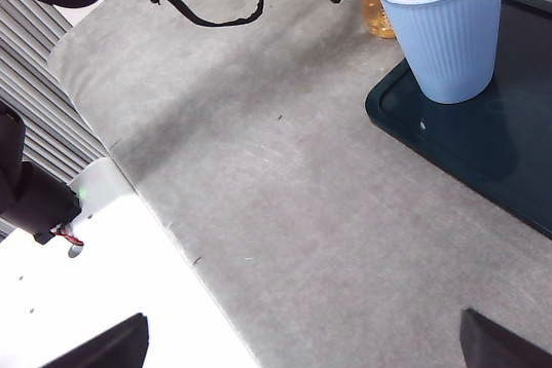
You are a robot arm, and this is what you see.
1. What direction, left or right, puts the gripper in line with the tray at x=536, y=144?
Right.
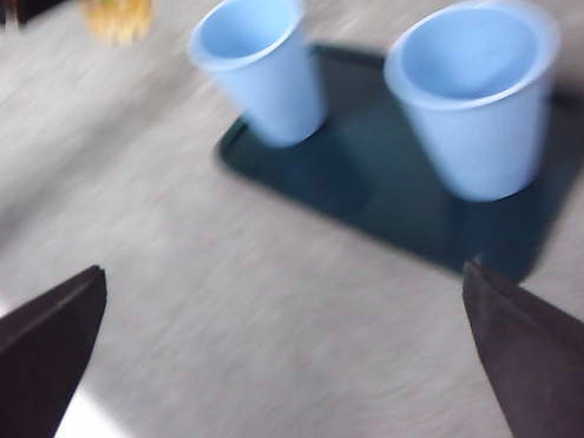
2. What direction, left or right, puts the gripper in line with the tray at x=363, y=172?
Right.
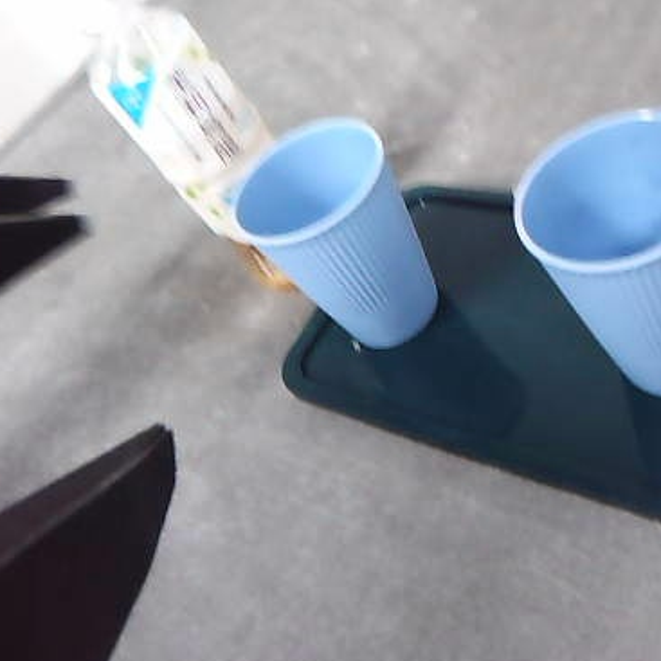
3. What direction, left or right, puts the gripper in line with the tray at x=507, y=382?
Right.
